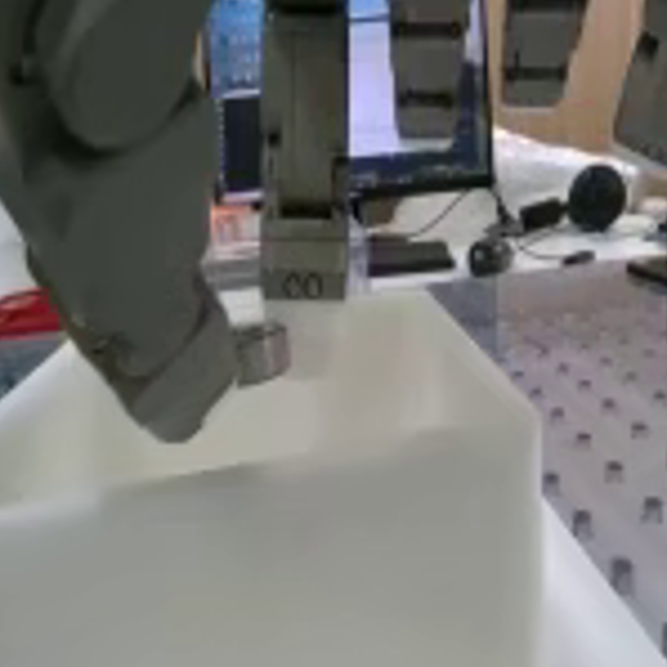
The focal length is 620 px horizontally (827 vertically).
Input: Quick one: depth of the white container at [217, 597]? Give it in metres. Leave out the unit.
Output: 0.106
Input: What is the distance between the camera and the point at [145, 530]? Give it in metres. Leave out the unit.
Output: 0.103
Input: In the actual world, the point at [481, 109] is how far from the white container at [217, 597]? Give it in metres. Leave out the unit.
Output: 1.123
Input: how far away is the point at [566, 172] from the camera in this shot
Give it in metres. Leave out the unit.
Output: 1.233
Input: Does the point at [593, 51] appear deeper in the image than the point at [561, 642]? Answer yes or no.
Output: Yes
